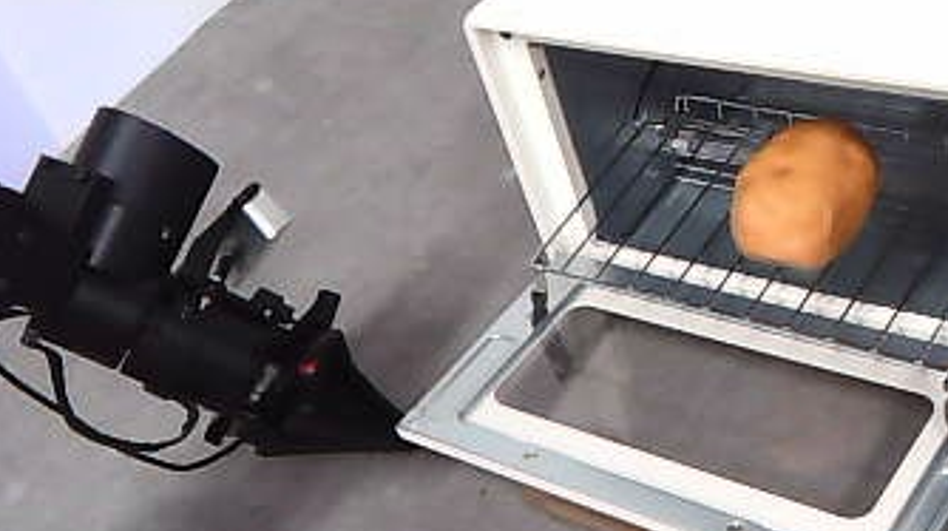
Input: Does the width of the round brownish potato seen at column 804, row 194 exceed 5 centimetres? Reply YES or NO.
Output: YES
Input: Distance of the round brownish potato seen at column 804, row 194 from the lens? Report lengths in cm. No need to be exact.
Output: 61
